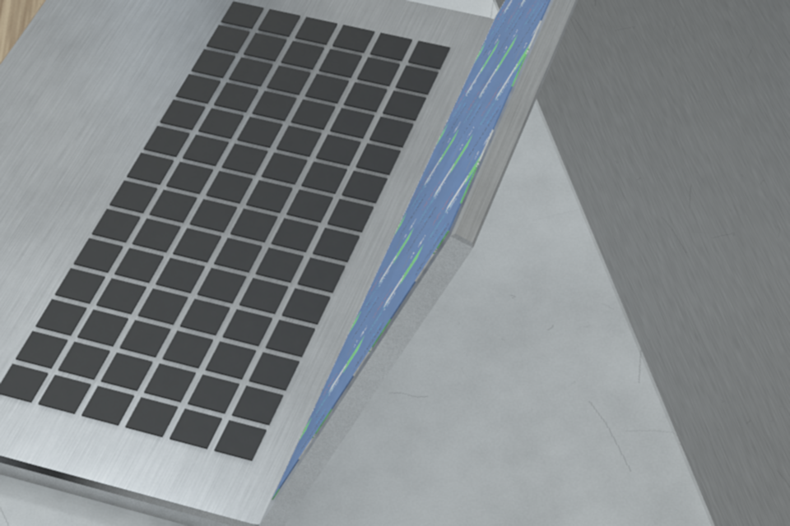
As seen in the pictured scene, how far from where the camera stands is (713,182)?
2.10 metres

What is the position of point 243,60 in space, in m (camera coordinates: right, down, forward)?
(-0.072, -0.096, 0.968)

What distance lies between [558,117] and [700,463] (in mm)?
477

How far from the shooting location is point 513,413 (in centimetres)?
83.7

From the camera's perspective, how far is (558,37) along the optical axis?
0.70 m

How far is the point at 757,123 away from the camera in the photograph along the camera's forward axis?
216.5 centimetres

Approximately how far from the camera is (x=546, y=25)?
701 millimetres

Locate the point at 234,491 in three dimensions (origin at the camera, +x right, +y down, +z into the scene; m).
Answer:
(-0.062, 0.089, 0.792)

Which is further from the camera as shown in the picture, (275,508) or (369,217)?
(369,217)

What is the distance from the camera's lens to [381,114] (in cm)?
94.3

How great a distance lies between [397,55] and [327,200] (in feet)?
0.34

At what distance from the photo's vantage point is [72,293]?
0.86 metres

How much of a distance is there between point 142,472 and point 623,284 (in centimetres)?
124.8

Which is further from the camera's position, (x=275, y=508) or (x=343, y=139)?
(x=343, y=139)

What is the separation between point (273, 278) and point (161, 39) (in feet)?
0.56

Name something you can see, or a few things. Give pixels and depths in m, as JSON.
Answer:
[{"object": "laptop", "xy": [236, 230], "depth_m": 0.889}]

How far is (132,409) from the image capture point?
2.692 ft

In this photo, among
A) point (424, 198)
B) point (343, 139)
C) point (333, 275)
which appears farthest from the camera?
point (343, 139)
